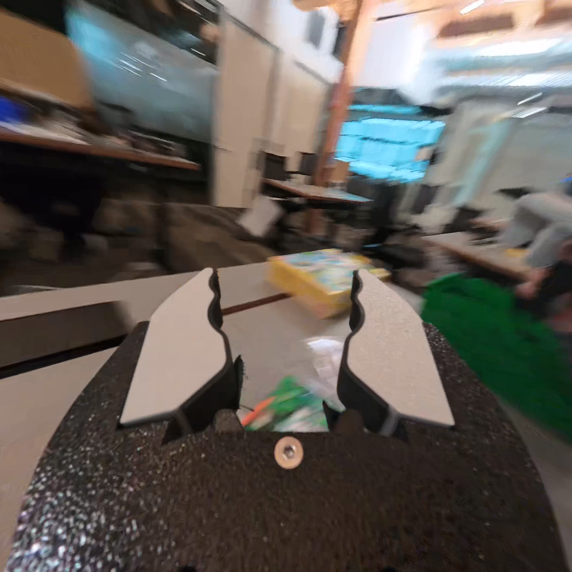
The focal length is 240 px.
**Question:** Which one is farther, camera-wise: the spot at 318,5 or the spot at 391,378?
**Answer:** The spot at 318,5

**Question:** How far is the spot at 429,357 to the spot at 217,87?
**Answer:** ~172.1 inches

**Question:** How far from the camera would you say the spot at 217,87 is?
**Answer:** ~130.6 inches

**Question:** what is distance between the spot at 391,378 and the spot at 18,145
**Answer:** ~65.5 inches

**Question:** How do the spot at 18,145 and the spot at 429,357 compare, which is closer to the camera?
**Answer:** The spot at 429,357

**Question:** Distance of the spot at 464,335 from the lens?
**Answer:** ~16.8 inches

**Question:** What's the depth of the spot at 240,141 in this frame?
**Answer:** ~153.3 inches

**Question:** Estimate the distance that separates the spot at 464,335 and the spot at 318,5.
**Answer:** ~188.7 inches

